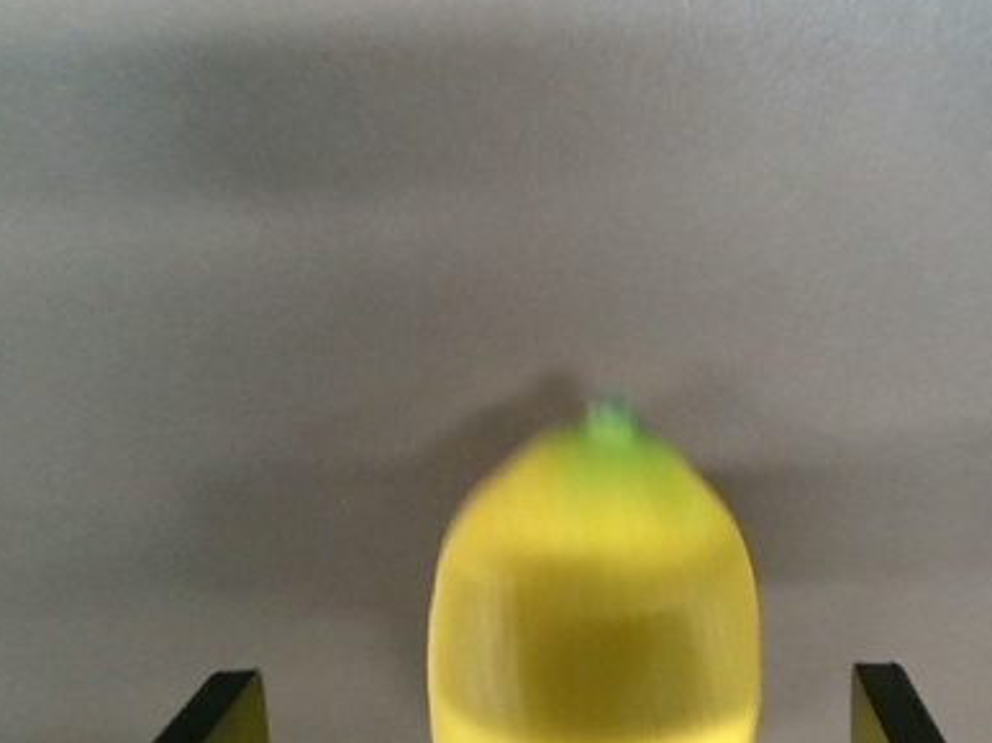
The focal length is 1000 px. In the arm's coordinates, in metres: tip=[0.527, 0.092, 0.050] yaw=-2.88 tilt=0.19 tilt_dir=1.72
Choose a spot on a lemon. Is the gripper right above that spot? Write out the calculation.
Lemon: pixel (593, 641)
Where the gripper would land: (561, 680)
Gap right in the picture ≈ 0.006 m
Gap up in the picture ≈ 0.013 m
Picture right, in the arm's axes = (cos(yaw), sin(yaw)) = (cos(-2.88), sin(-2.88)) = (-0.966, -0.259)
Picture up, in the arm's axes = (-sin(yaw), cos(yaw)) = (0.259, -0.966)
Move = gap right × picture right + gap up × picture up = 0.006 × (-0.966, -0.259) + 0.013 × (0.259, -0.966) = (-0.002, -0.014) m
Target = tip + move = (0.527, 0.092) + (-0.002, -0.014) = (0.525, 0.078) m
Distance to move = √((-0.002)² + (-0.014)²) = 0.014 m
Lined up (within 0.02 m)? 0.014 < 0.02, so yes
